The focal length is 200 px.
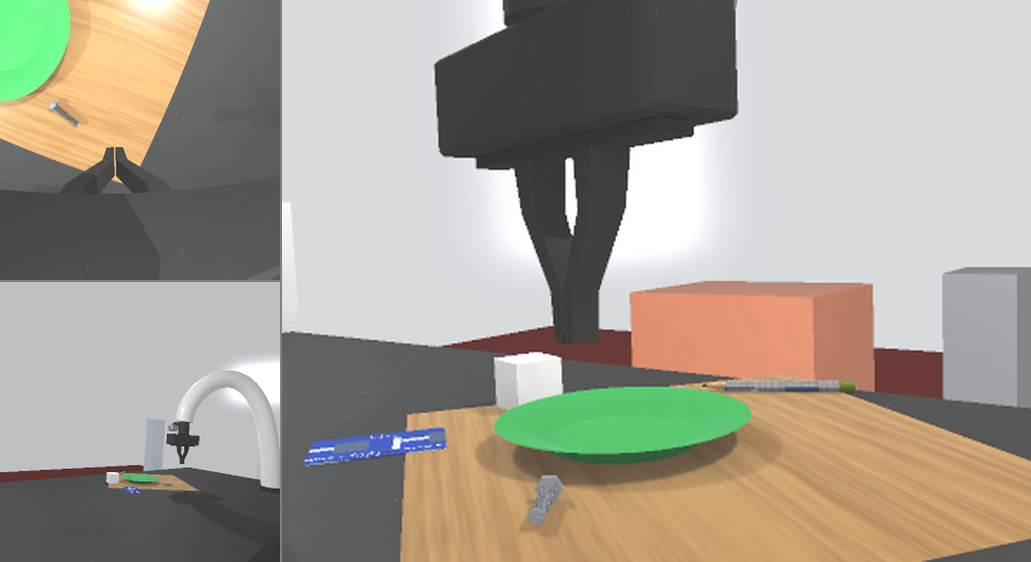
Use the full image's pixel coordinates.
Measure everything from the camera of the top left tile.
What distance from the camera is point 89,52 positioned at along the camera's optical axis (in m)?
0.207

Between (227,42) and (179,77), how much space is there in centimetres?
8.4

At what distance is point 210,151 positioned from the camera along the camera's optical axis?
272 mm

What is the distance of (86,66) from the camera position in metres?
0.212

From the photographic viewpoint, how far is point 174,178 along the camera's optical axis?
278mm

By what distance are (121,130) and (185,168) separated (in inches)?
4.15

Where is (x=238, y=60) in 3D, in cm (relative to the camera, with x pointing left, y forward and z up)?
(-13.5, 23.3, 10.4)

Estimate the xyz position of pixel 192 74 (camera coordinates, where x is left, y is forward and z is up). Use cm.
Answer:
(-6.6, 23.2, 8.0)

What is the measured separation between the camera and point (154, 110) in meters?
0.241

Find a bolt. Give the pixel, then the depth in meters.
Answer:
(62, 112), 0.217 meters

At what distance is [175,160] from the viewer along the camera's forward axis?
0.269 m

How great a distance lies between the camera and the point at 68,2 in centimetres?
18.2

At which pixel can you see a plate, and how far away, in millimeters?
[12, 35], 180 millimeters

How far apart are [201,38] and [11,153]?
293 mm

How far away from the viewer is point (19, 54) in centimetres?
19.0
